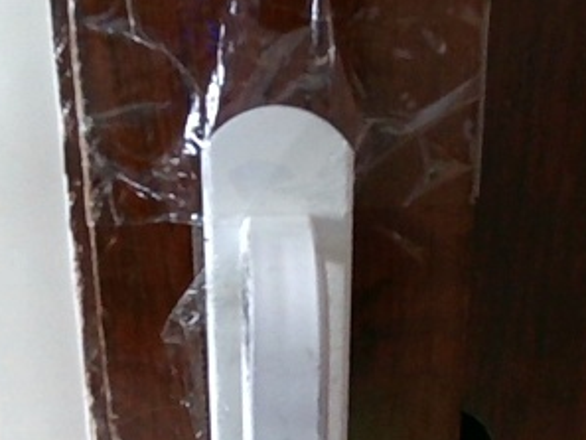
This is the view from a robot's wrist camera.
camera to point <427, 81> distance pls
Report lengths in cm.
Looks like 15.4 cm.
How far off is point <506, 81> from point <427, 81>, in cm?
The distance is about 4.9 cm.
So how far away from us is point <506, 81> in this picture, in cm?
The depth is 19.4 cm.
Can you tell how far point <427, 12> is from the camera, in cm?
Roughly 15.0 cm.
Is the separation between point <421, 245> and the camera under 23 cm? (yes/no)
Yes
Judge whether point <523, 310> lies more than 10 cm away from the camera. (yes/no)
Yes
